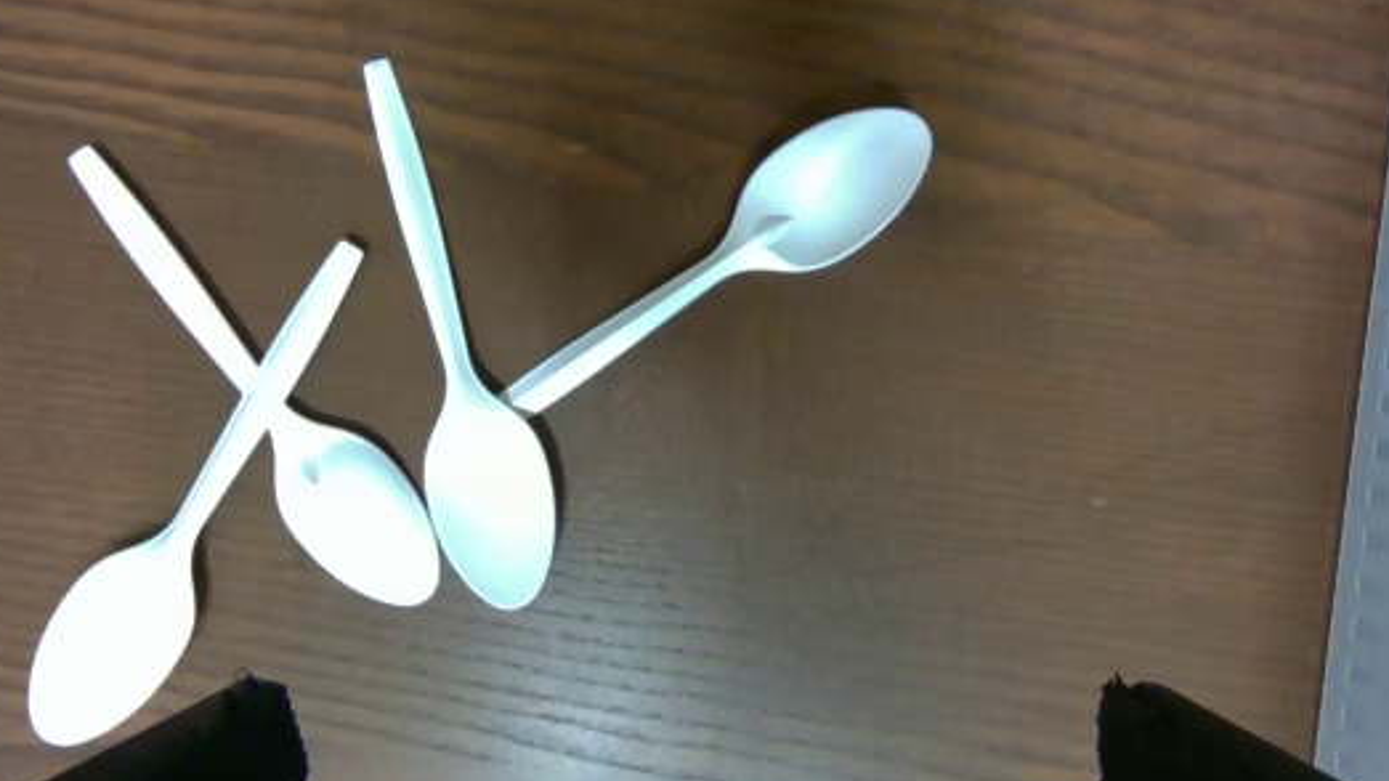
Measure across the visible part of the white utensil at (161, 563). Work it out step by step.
Actual size ~ 17.4 cm
Edges: (48, 742), (360, 251)
Size in pixels = sqrt((360 - 48)**2 + (742 - 251)**2) = 582 px
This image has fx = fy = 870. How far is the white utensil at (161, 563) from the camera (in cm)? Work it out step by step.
Depth = focal length * actual size / size in pixels = 870 * 17.4 / 582 = 26.0 cm
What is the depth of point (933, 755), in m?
0.268
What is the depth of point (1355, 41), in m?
0.263
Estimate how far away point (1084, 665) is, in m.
0.268
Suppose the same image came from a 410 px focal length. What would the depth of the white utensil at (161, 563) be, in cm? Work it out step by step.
Depth = focal length * actual size / size in pixels = 410 * 17.4 / 582 = 12.3 cm
